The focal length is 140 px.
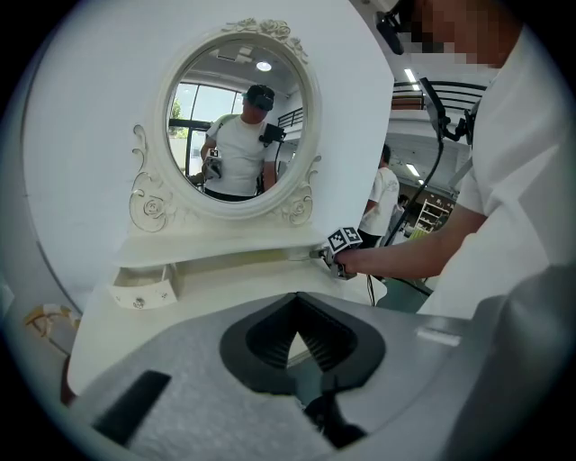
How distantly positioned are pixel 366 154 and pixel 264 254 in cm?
82.0

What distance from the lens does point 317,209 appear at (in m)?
0.66

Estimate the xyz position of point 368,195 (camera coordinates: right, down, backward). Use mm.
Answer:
(570, -247, -905)

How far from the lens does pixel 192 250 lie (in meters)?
0.32

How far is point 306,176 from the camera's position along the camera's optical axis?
516 mm

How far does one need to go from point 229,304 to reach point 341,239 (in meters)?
0.35

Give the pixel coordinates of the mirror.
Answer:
(233, 125)

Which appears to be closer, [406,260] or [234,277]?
[406,260]

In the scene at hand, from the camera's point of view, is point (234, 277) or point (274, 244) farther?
point (274, 244)

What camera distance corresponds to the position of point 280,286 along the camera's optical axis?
15.90 inches

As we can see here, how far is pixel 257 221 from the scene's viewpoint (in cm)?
49.3

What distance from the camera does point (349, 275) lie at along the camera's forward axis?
38.5 cm

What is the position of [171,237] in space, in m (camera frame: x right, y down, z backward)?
(-0.368, 0.024, -0.338)

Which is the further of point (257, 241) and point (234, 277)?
point (257, 241)

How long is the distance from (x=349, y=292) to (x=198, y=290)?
0.48 meters

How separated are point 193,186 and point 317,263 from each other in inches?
20.75

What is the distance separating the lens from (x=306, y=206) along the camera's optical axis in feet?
1.91

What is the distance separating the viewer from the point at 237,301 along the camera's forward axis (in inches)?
12.64
